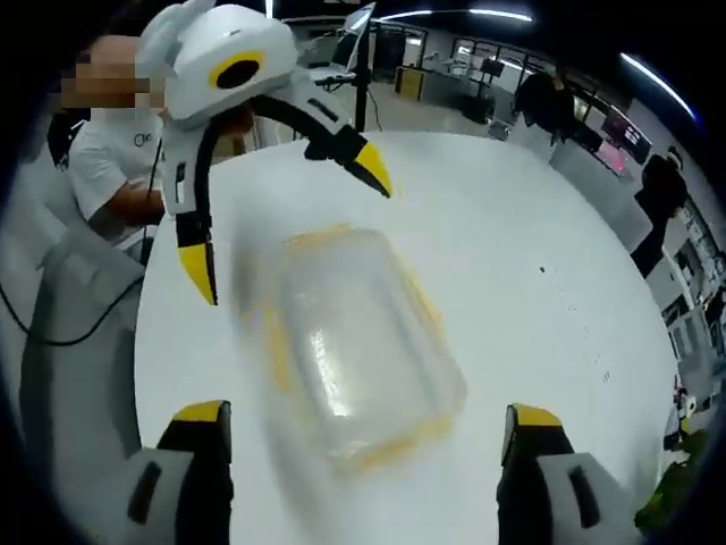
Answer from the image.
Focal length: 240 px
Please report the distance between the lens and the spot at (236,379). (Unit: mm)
196 mm
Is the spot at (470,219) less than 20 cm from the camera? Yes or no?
No
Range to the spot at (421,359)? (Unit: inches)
8.8 in
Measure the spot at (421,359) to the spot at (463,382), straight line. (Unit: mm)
50 mm
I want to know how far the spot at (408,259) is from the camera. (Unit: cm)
28.9 cm
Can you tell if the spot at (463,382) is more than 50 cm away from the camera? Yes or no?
No
